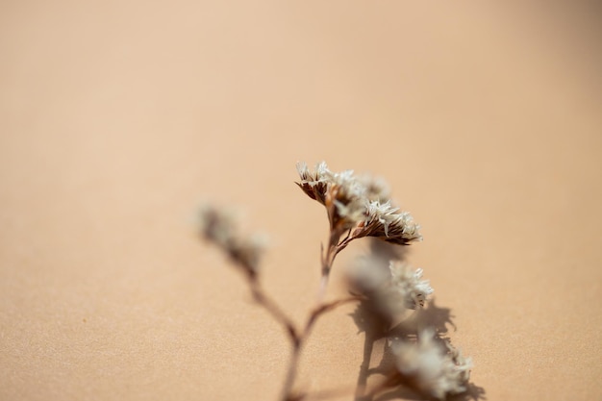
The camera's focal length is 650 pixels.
The depth of point (14, 210) is 0.113 meters.
From the lens, the thin stem at pixel (274, 311) is about 0.074 meters away.
Taking depth into account, the thin stem at pixel (274, 311) and the dried plant sprig at pixel (355, 211) are 0.015 meters apart.
Comparing the dried plant sprig at pixel (355, 211) with point (502, 216), the object at greater depth is point (502, 216).
